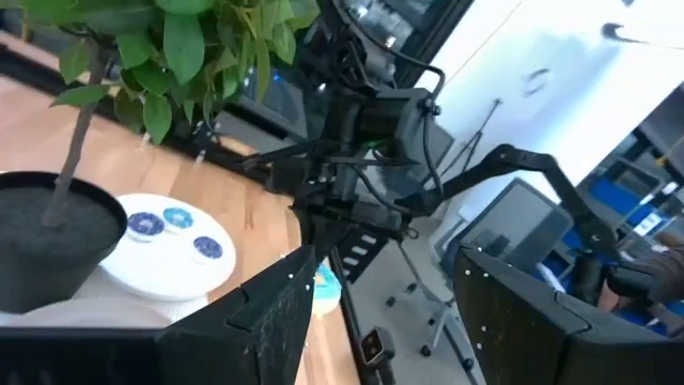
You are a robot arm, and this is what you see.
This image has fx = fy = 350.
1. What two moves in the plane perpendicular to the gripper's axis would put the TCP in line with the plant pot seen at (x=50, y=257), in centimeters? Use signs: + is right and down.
-26.1, 9.2
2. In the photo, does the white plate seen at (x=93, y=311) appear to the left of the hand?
yep
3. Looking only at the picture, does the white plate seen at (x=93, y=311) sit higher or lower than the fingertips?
lower
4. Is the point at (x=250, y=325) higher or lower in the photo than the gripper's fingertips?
lower
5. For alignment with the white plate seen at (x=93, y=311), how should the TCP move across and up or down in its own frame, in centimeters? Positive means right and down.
-27.1, 17.7
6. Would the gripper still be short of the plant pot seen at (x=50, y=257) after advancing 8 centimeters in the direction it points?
yep
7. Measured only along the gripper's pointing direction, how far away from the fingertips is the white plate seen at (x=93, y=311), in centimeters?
19.4
